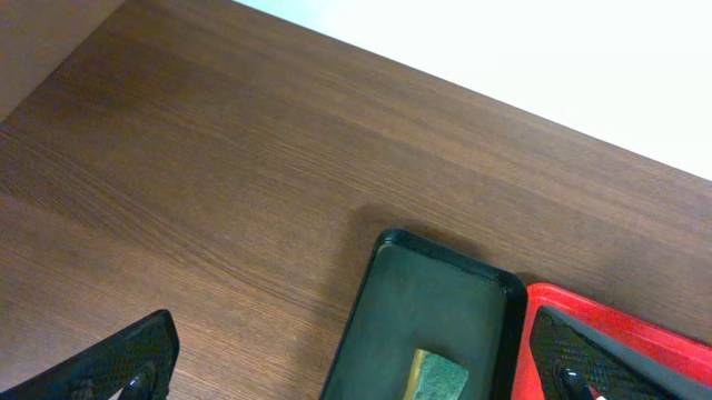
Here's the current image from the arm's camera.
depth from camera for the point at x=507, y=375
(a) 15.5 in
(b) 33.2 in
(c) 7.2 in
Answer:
(a)
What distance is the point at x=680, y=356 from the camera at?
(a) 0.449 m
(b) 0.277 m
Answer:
(a)
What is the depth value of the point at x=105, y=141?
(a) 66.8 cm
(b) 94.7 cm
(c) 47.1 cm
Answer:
(c)
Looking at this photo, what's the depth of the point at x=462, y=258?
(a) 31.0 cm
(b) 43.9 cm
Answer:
(b)
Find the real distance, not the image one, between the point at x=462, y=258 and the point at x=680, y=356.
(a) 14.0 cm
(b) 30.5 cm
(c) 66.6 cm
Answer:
(b)
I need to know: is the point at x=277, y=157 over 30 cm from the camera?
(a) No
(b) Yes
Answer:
(b)
